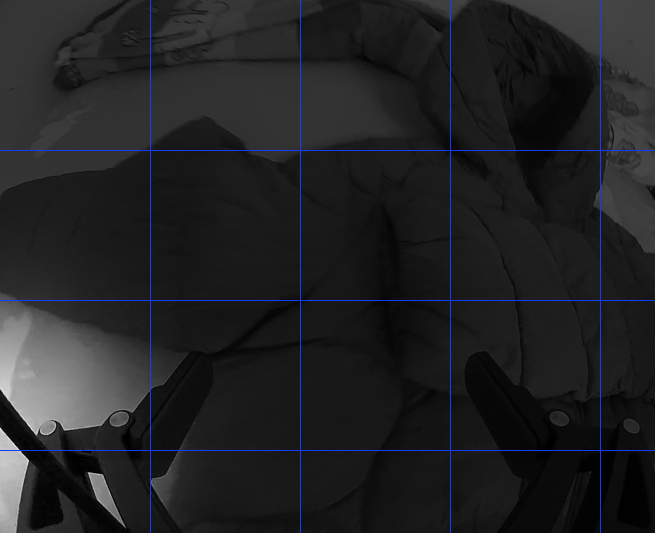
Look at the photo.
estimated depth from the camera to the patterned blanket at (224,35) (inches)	14.6
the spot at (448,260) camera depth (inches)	5.4
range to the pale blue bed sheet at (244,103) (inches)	13.3
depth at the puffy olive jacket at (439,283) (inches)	5.2
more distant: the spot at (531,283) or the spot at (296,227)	spot at (296,227)
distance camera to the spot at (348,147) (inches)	10.2
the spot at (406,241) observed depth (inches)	5.6
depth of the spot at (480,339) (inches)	4.8
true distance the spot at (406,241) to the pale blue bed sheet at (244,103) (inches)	12.4
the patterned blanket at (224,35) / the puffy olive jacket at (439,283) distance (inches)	20.3
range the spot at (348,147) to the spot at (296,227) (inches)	4.9
